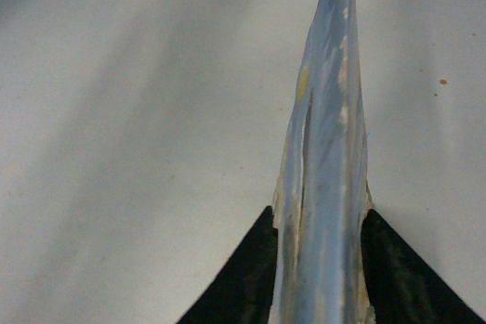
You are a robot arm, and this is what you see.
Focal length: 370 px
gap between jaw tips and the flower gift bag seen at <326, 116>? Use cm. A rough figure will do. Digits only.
3
